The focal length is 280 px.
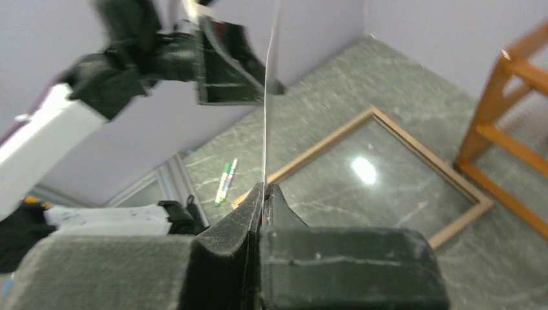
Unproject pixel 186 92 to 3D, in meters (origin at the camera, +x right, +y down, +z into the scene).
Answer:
(-0.241, -0.161, 0.729)

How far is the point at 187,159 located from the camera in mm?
841

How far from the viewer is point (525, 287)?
0.459m

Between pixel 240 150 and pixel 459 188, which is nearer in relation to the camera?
pixel 459 188

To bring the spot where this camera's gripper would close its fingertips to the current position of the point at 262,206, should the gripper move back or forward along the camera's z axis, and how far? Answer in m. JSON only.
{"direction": "back", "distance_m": 0.044}

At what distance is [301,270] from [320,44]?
0.893 metres

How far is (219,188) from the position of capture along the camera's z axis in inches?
29.41

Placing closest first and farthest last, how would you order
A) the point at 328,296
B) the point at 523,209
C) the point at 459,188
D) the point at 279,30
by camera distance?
the point at 328,296 < the point at 523,209 < the point at 459,188 < the point at 279,30

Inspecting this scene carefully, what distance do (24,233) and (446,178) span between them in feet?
2.370

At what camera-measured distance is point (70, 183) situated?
0.734 metres

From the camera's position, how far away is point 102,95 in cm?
34.9

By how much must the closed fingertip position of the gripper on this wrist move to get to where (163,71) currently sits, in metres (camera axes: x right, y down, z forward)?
(-0.151, -0.130, 0.228)

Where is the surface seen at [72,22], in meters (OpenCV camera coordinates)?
(-0.384, -0.244, 0.513)

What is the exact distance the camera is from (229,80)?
0.338 m

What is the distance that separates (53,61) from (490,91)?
0.756 m

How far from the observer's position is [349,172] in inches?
26.00

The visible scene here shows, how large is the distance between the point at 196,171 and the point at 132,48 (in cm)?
48.8

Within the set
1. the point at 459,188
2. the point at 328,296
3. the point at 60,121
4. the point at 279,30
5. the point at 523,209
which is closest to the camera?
the point at 328,296

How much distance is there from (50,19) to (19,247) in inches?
15.44

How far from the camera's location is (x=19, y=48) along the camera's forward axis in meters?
0.500

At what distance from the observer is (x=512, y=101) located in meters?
0.469

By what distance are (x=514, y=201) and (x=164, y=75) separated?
63.3 centimetres

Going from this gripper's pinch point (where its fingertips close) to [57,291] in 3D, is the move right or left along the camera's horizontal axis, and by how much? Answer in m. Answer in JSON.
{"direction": "left", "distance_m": 0.018}

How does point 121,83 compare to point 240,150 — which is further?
point 240,150

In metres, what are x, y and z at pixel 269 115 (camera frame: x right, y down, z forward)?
(-0.029, -0.113, 0.828)

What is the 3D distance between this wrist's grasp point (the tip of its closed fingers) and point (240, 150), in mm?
654

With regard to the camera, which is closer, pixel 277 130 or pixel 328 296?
pixel 328 296
